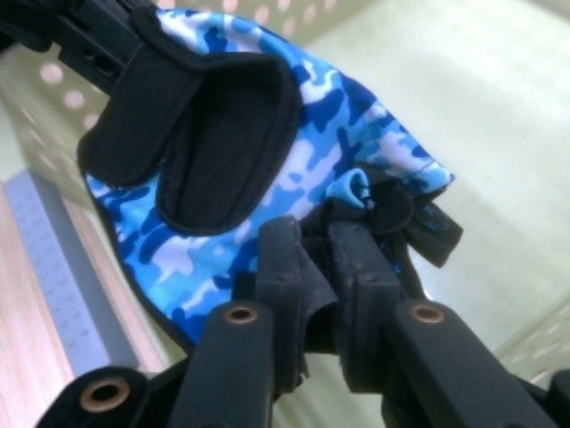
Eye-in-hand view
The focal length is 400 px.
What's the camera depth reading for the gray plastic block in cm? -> 10.5 centimeters.
